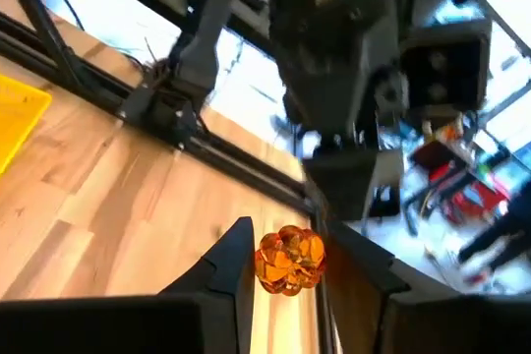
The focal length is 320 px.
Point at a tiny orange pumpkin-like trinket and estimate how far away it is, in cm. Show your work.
Pixel: (290, 257)
Edge pixels: (290, 225), (290, 295)
Apparent size = 295 − 225 = 70 px
Actual size ≈ 2.1 cm
Depth = focal length × actual size ÷ apparent size = 320 × 2.1 ÷ 70 = 9.6 cm
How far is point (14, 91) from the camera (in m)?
0.398
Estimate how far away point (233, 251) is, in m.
0.079
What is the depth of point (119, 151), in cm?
49.4
